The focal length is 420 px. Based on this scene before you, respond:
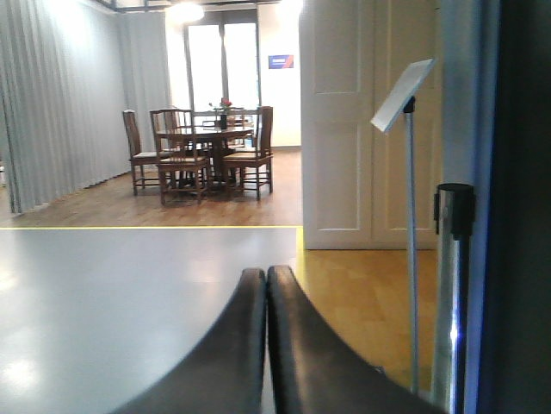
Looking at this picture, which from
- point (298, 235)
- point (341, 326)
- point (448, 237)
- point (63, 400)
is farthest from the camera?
point (298, 235)

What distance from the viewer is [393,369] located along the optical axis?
173.3 centimetres

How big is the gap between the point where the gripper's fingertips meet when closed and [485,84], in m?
0.926

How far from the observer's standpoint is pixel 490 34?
879mm

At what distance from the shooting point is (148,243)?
3.309 metres

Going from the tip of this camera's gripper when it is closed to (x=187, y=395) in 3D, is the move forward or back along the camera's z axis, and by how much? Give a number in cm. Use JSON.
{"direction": "back", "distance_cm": 5.8}

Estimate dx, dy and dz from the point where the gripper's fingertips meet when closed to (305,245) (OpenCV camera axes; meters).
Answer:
(0.277, 0.373, 2.879)

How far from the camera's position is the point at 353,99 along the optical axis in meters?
2.762

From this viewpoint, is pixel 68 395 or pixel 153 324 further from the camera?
pixel 153 324

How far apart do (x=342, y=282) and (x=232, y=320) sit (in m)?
2.491

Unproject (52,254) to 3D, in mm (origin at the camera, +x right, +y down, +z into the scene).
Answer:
(-1599, 499, 3208)

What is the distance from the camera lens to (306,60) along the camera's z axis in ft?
8.939

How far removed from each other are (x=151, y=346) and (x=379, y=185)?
1757 mm

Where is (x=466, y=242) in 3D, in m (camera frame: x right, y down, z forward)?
(0.417, 0.113, 0.890)

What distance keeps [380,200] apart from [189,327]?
1.543 m

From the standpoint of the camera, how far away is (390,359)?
1.797 metres

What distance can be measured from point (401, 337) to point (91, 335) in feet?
4.748

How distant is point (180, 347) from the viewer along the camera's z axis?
1917 mm

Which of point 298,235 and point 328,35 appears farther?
point 298,235

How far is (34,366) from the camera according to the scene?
5.941ft

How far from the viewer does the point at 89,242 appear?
3435mm

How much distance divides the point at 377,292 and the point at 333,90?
1.288 m

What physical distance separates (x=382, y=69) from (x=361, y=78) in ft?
0.466

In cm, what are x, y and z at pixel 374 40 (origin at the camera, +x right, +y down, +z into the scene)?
(67.4, -92.0, 266.3)

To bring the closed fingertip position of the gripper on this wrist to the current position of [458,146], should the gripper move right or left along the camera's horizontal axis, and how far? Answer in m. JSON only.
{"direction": "right", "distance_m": 0.426}

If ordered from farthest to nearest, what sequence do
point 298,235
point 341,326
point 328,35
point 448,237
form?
point 298,235 → point 328,35 → point 341,326 → point 448,237
